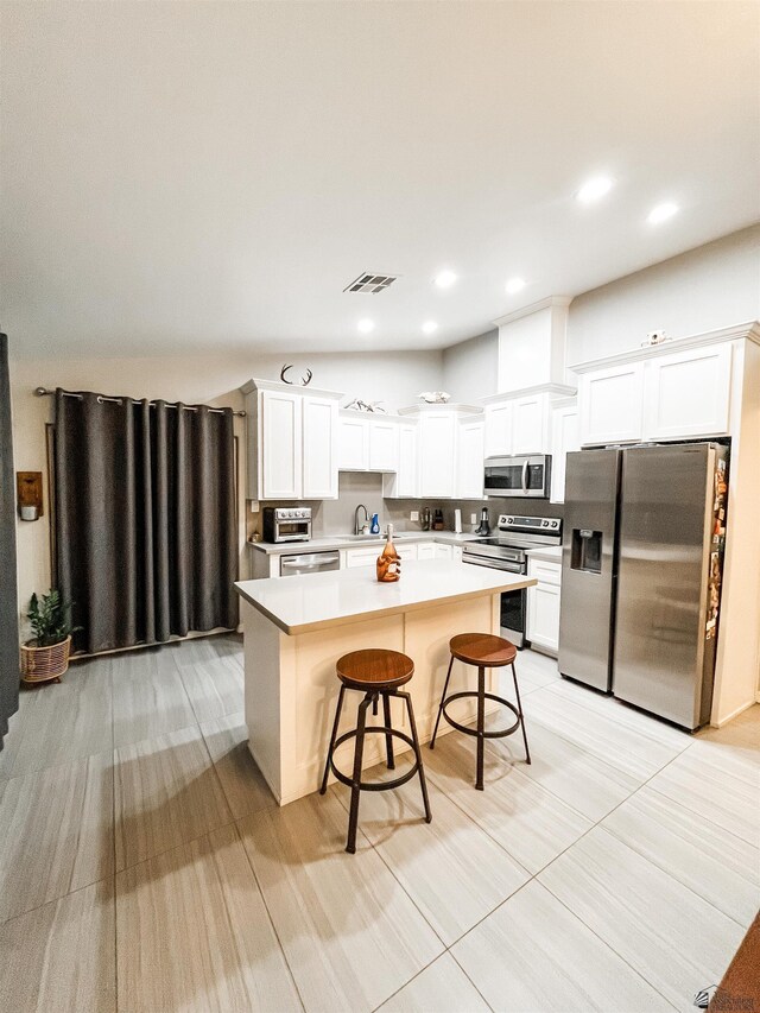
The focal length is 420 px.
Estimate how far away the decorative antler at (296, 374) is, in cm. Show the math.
Opposite edges: (279, 372), (312, 379)
Real size ≈ 35.3 cm
Size in the image = √((312 - 279)² + (379 - 372)²) = 34 px
Depth = focal length · real size / size in the image = 420 · 35.3 / 34 = 436.1 cm
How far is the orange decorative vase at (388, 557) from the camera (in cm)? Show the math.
Opposite edges: (389, 525), (389, 583)
Real size ≈ 33.4 cm
Size in the image = 583 - 525 = 58 px
Depth = focal length · real size / size in the image = 420 · 33.4 / 58 = 241.9 cm
